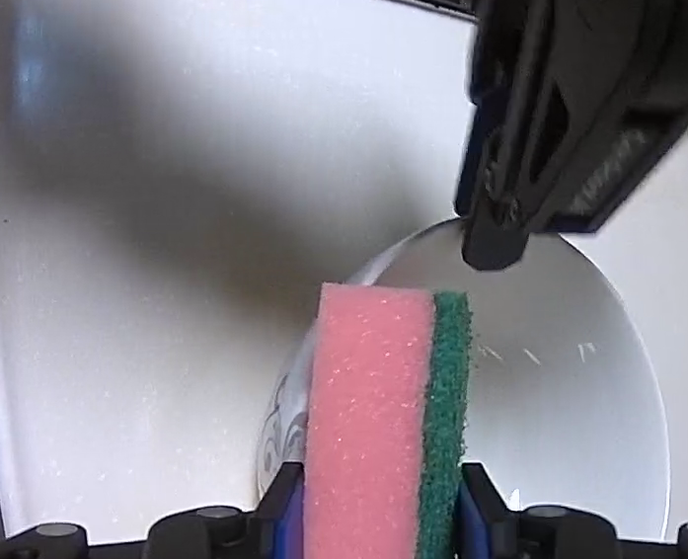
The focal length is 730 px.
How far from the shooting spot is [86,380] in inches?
9.64

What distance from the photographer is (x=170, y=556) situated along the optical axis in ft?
0.28

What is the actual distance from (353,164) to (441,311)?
0.645 ft

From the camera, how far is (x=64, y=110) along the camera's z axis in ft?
0.86

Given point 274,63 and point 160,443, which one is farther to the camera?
point 274,63

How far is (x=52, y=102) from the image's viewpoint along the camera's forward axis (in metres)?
0.26

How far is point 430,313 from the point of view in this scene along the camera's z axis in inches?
5.39

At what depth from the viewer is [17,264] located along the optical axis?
0.24m

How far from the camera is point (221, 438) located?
265 millimetres

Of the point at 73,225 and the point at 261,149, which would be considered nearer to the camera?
the point at 73,225

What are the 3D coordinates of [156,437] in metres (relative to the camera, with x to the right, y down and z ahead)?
(-0.067, 0.055, 0.253)

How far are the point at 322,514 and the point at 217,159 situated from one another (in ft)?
0.63

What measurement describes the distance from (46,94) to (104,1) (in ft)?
0.16

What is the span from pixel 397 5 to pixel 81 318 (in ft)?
0.73

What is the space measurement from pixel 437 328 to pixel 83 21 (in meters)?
0.21

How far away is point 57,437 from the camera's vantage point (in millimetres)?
235

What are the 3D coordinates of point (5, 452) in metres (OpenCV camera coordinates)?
(-0.113, 0.055, 0.222)

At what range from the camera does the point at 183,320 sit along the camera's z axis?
0.27 meters

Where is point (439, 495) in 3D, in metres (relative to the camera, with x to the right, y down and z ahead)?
(0.017, 0.039, 0.128)

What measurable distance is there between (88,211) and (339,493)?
6.72 inches

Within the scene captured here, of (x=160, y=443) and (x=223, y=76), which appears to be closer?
(x=160, y=443)
